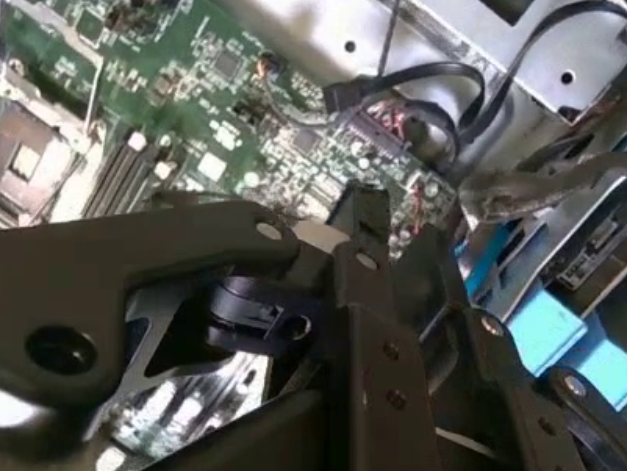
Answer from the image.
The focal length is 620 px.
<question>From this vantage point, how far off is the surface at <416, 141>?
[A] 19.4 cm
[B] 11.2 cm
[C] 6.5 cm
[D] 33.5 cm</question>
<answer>D</answer>
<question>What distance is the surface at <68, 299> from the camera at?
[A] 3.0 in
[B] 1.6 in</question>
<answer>A</answer>
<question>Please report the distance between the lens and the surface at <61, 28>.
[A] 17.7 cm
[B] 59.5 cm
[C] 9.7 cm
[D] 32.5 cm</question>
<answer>D</answer>
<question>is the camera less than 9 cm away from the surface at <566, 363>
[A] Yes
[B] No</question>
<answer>B</answer>
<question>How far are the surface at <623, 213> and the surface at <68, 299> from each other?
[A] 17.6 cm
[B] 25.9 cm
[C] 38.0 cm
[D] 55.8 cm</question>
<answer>A</answer>
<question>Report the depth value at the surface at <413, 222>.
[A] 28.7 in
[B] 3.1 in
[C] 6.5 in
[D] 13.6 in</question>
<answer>D</answer>
